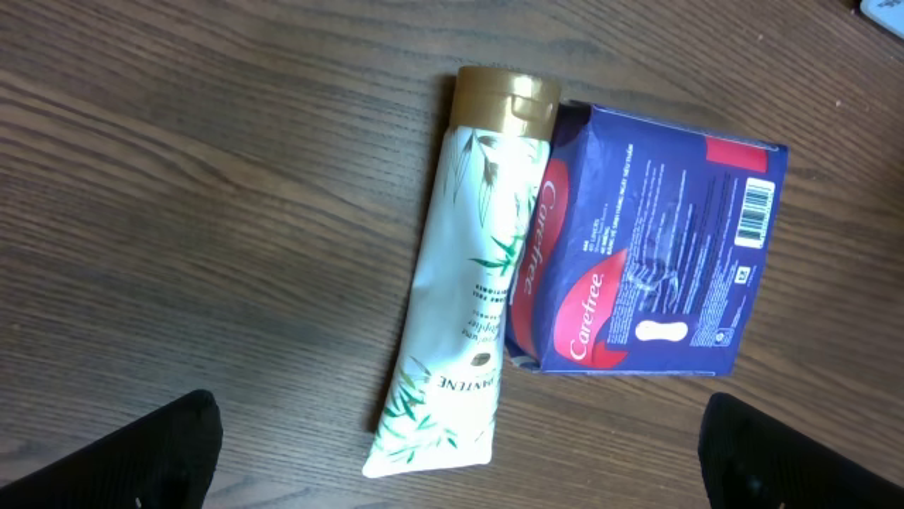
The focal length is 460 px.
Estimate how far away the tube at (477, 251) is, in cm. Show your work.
True size ≈ 20.0 cm
Opposite edges: (425, 468), (520, 74)
Apparent size = √((520 − 425)² + (468 − 74)²) = 405 px
Depth = focal length × true size ÷ apparent size = 460 × 20.0 ÷ 405 = 22.7 cm
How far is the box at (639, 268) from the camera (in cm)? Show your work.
True size ≈ 11.7 cm
Opposite edges: (616, 373), (671, 124)
Apparent size = √((671 − 616)² + (373 − 124)²) = 255 px
Depth = focal length × true size ÷ apparent size = 460 × 11.7 ÷ 255 = 21.1 cm
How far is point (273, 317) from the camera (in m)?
0.231
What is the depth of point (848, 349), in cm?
33.4
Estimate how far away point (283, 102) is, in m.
0.212
